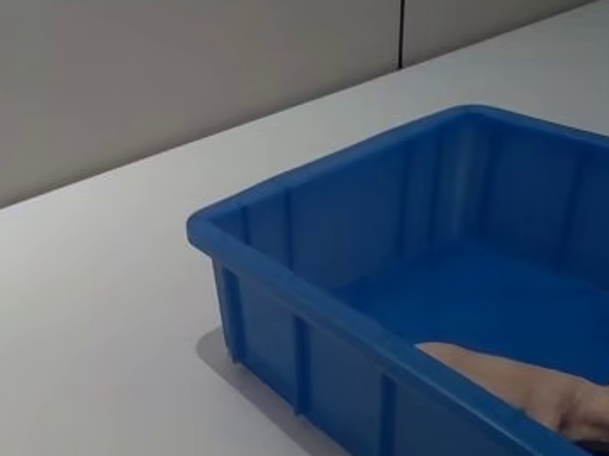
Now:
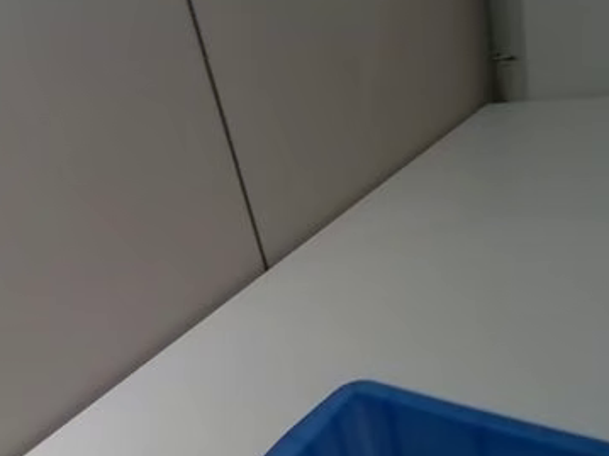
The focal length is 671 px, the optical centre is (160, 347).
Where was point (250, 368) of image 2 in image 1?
[358, 133]
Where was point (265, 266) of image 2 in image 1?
[399, 66]
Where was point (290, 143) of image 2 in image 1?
out of view
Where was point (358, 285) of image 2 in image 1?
[493, 89]
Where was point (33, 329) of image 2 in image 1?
[158, 40]
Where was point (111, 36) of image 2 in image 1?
out of view
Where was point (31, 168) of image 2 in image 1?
out of view
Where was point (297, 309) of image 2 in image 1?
[422, 97]
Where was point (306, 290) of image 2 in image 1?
[436, 85]
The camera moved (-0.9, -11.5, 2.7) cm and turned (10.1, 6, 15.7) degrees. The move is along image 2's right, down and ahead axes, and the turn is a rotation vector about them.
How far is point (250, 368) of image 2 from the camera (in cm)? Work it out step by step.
Match in image 1: (358, 133)
Lens distortion: small
Without the rotation = (358, 133) rotated by (-10.1, -6, -15.7) degrees = (232, 226)
Shift in y = 226 - 368 = -142 px
Pixels from centre = 226 - 347 = -121 px
Depth = (focal length × move down - pixels from centre × move ahead) / shift = (671 × (-11.5) - (-121) × 2.7) / (-142) = (-7716.5 - (-326.7)) / (-142) = -7389.8 / (-142) = 52.0 cm
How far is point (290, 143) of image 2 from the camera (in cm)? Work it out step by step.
Match in image 1: out of view, so can't triangulate
Estimated depth ≈ 64.5 cm
